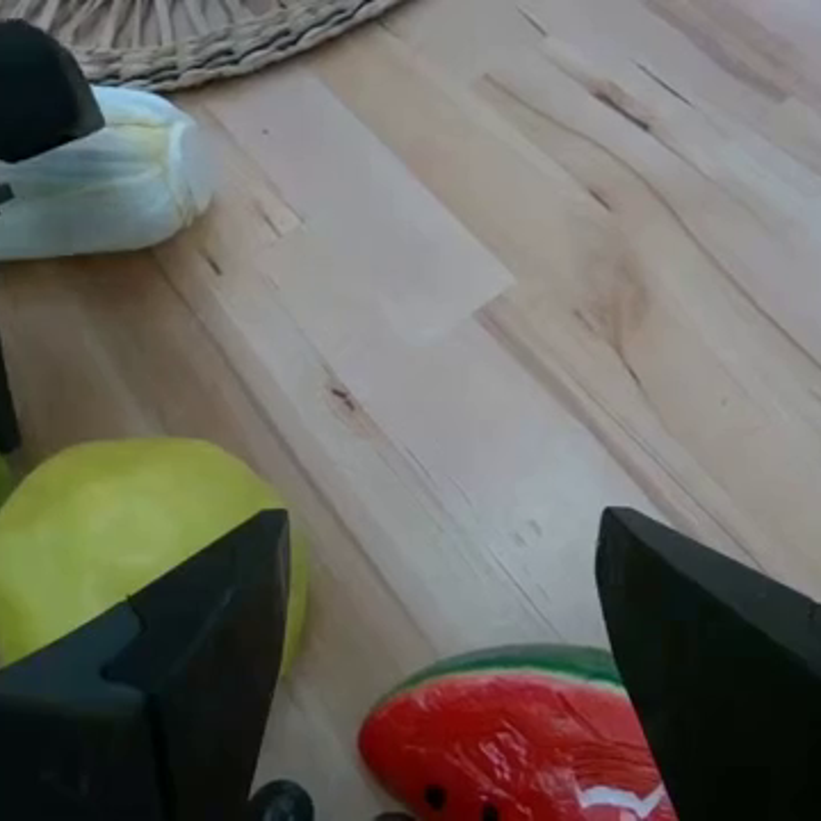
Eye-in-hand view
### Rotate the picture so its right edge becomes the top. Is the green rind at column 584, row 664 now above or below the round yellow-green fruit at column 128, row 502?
above

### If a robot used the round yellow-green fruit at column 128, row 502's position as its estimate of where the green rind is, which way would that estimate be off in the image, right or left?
left

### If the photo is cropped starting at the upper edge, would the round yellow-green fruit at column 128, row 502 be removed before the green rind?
yes

